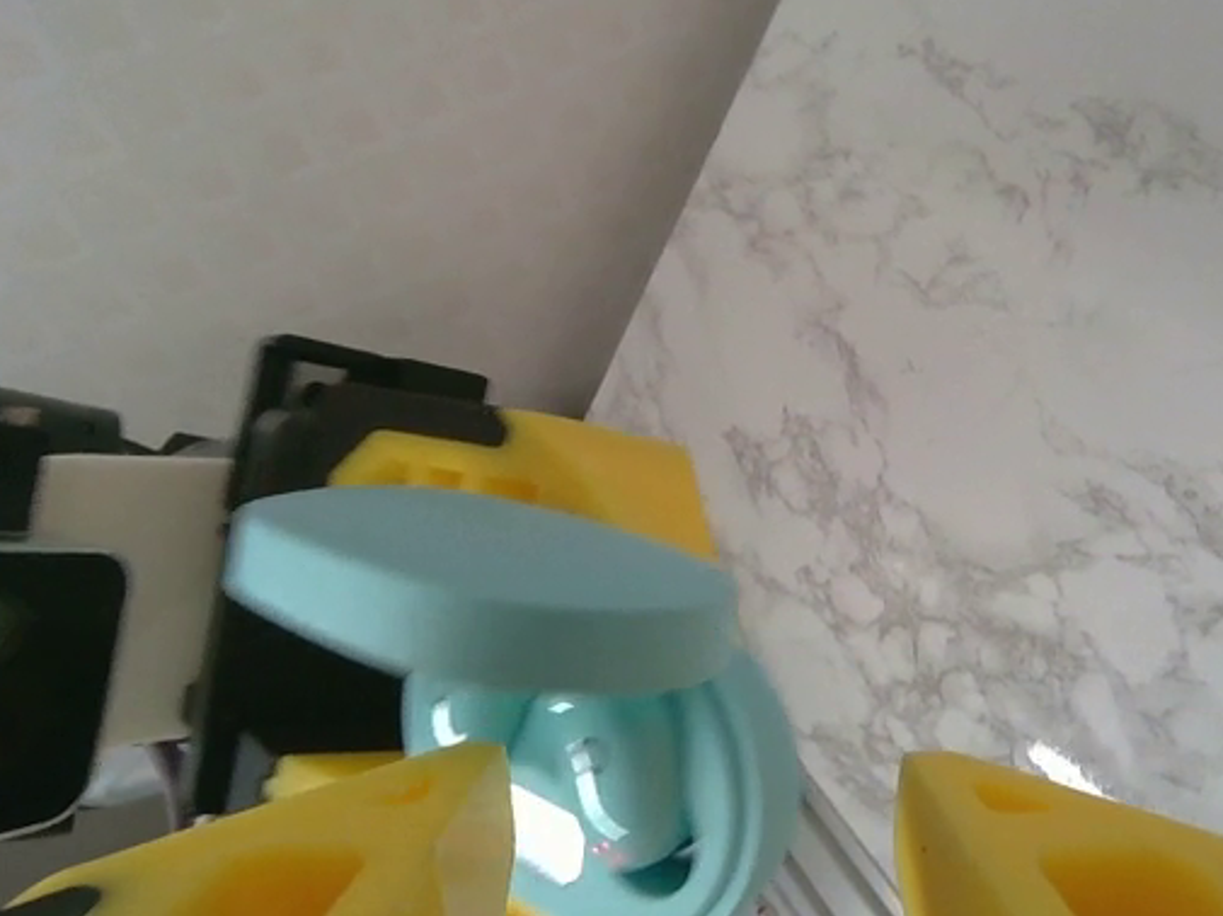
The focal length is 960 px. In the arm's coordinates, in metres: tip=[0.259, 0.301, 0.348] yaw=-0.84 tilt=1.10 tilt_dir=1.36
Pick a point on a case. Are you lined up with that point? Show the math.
Case: pixel (725, 805)
Where the gripper would land if lowered straight down: (774, 786)
Offset right in the image ≈ -0.007 m
Offset up in the image ≈ -0.002 m
Image right, in the arm's axes = (cos(yaw), sin(yaw)) = (cos(-0.84), sin(-0.84)) = (0.667, -0.745)
Image up, in the arm's axes = (-sin(yaw), cos(yaw)) = (0.745, 0.667)
Move = offset right × image right + offset up × image up = -0.007 × (0.667, -0.745) + (-0.002) × (0.745, 0.667) = (-0.006, 0.004) m
Goal = tip + move = (0.259, 0.301) + (-0.006, 0.004) = (0.253, 0.305) m
Distance to move = √((-0.006)² + 0.004²) = 0.007 m
Lined up (within 0.02 m)? 0.007 < 0.02, so yes
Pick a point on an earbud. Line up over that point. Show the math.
Earbud: pixel (577, 769)
Where the gripper would land if lowered straight down: (774, 786)
Offset right in the image ≈ -0.021 m
Offset up in the image ≈ 0.001 m
Image right, in the arm's axes = (cos(yaw), sin(yaw)) = (cos(-0.84), sin(-0.84)) = (0.667, -0.745)
Image up, in the arm's axes = (-sin(yaw), cos(yaw)) = (0.745, 0.667)
Move = offset right × image right + offset up × image up = -0.021 × (0.667, -0.745) + 0.001 × (0.745, 0.667) = (-0.013, 0.016) m
Goal = tip + move = (0.259, 0.301) + (-0.013, 0.016) = (0.246, 0.317) m
Distance to move = √((-0.013)² + 0.016²) = 0.021 m
Already lined up (within 0.02 m)? 0.021 ≥ 0.02, so no
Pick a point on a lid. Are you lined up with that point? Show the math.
Lid: pixel (468, 590)
Where the gripper would land if lowered straight down: (774, 786)
Offset right in the image ≈ 0.001 m
Offset up in the image ≈ 0.016 m
Image right, in the arm's axes = (cos(yaw), sin(yaw)) = (cos(-0.84), sin(-0.84)) = (0.667, -0.745)
Image up, in the arm's axes = (-sin(yaw), cos(yaw)) = (0.745, 0.667)
Move = offset right × image right + offset up × image up = 0.001 × (0.667, -0.745) + 0.016 × (0.745, 0.667) = (0.013, 0.010) m
Goal = tip + move = (0.259, 0.301) + (0.013, 0.010) = (0.272, 0.311) m
Distance to move = √(0.013² + 0.010²) = 0.016 m
Lined up (within 0.02 m)? 0.016 < 0.02, so yes
